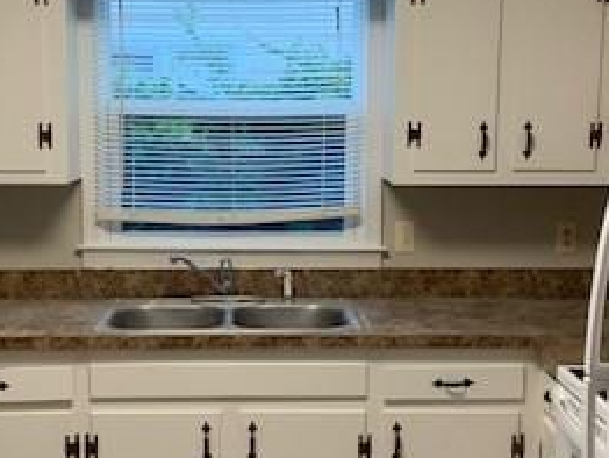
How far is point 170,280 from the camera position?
146 inches

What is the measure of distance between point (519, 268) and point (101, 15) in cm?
167

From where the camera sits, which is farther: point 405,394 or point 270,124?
point 270,124

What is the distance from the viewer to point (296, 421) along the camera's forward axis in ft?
10.4

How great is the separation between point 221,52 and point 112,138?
48 centimetres

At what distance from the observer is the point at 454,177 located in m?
3.51

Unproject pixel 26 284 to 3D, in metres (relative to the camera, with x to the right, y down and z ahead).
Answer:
(-0.95, 0.19, 3.70)

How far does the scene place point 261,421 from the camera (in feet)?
10.4

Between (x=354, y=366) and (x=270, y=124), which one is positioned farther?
(x=270, y=124)

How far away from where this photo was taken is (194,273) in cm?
372

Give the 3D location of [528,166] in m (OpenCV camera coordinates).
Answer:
(0.71, -0.20, 3.50)

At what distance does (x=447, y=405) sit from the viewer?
320 cm

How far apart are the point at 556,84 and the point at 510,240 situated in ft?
2.00

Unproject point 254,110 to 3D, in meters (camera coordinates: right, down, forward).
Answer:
(-0.17, -0.41, 3.78)

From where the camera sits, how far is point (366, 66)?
378 centimetres

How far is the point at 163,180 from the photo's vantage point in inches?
149

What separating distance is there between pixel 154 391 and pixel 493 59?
1465 mm

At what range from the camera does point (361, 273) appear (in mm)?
3763

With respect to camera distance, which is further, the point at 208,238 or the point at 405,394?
the point at 208,238

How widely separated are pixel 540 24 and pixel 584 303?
970 mm

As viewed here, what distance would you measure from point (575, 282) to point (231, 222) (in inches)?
47.3
